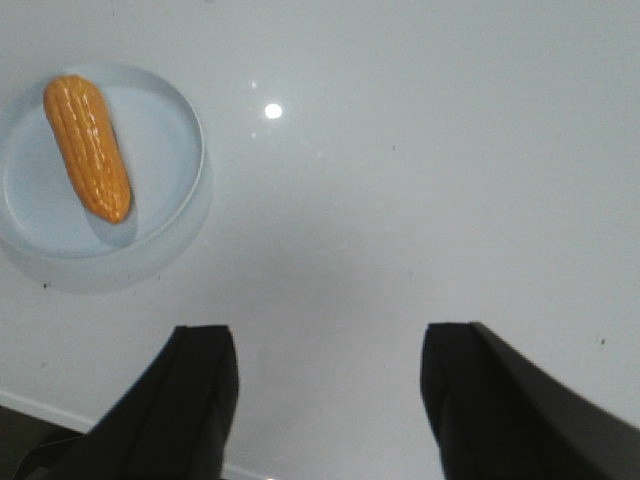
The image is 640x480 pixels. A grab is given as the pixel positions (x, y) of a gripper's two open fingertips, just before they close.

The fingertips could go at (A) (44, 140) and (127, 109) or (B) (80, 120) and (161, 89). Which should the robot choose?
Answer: A

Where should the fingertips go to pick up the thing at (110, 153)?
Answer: [[59, 172], [134, 145]]

